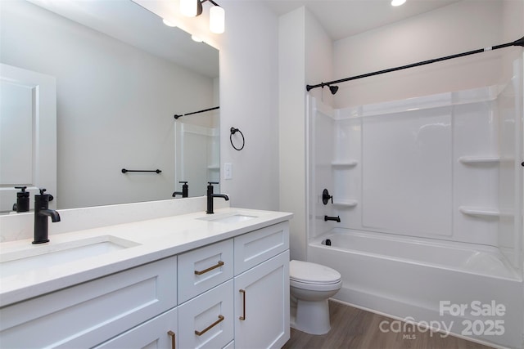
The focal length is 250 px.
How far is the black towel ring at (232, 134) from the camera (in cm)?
192.3
